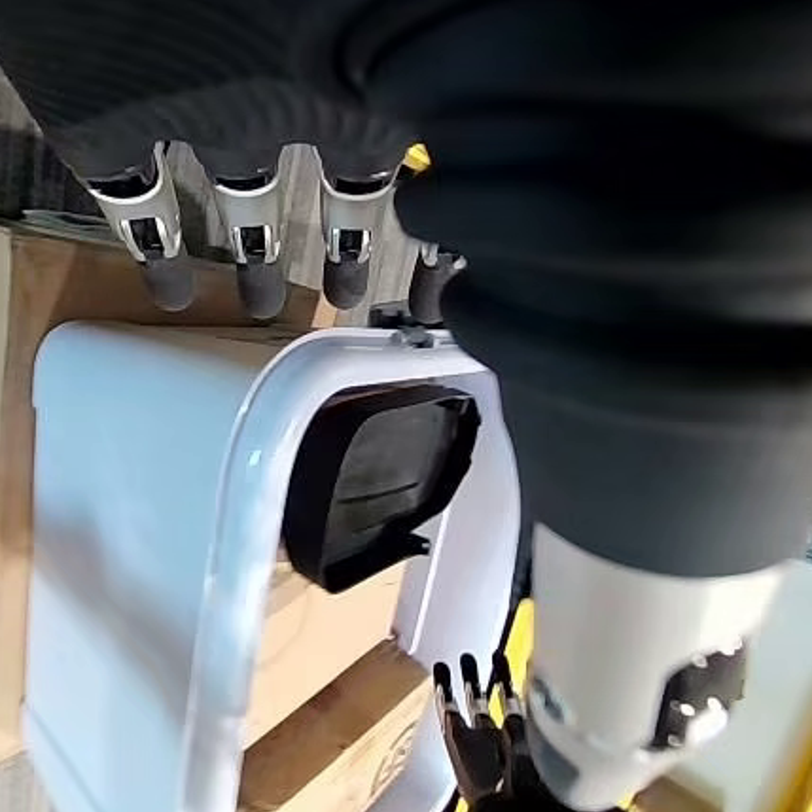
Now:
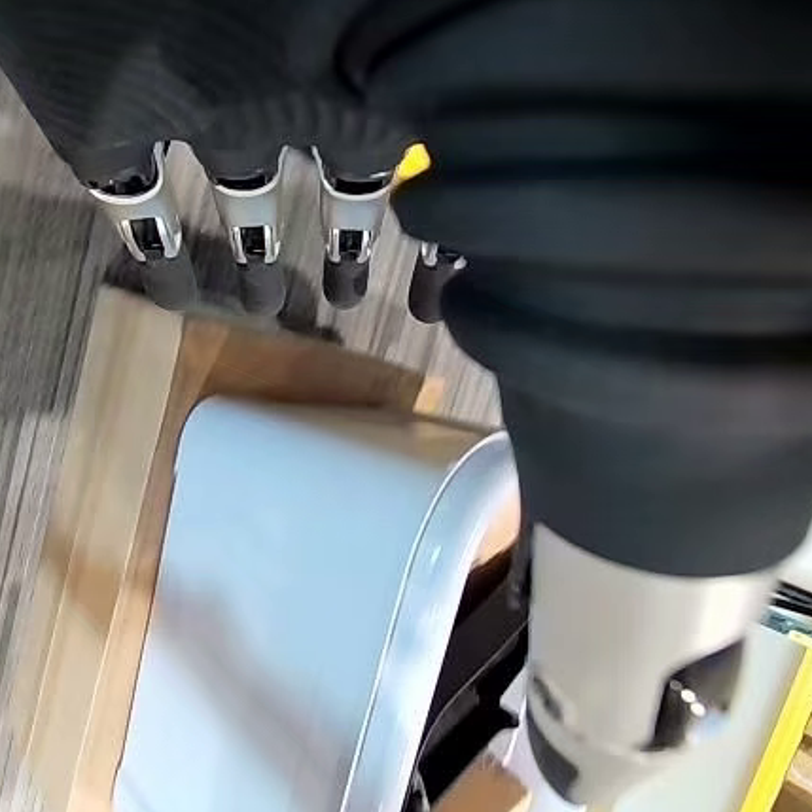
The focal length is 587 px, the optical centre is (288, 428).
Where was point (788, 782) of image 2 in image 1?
hidden
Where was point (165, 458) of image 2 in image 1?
[18, 394]
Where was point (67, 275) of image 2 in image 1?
out of view
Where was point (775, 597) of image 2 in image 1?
hidden
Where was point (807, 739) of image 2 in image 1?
hidden
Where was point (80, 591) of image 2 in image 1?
out of view
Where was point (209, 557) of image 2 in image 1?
[71, 490]
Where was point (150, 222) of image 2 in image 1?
on the gripper
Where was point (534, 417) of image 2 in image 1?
on the gripper
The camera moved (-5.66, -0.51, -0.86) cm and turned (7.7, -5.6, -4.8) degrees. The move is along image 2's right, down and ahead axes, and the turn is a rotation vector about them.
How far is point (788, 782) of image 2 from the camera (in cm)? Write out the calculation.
Match in image 1: hidden, so can't triangulate
Depth by eye ≈ 116.6 cm
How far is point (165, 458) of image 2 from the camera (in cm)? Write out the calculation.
Match in image 1: (18, 394)
Lens distortion: small
Without the rotation = (18, 394) rotated by (-7.7, 5.6, 4.8) degrees = (85, 453)
Parallax in x = 85 - 165 = -80 px
Pixels from centre = 85 - 288 = -203 px
Depth = (focal length * move right - pixels from centre * move ahead) / parallax = (587 * (-5.66) - (-203) * (-0.86)) / (-80) = (-3322.42 - 174.58) / (-80) = -3497 / (-80) = 43.7 cm
